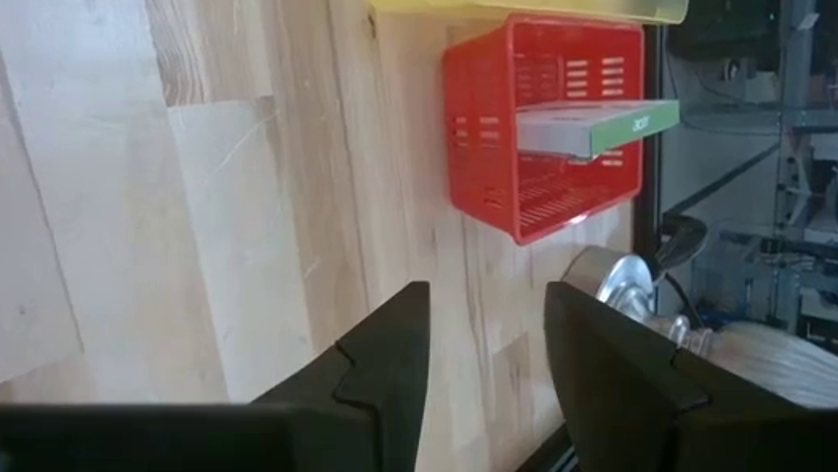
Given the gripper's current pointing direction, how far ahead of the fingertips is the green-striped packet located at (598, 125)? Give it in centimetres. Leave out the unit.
15.1
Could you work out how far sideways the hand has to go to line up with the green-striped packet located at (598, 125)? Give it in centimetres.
6.5 to the right
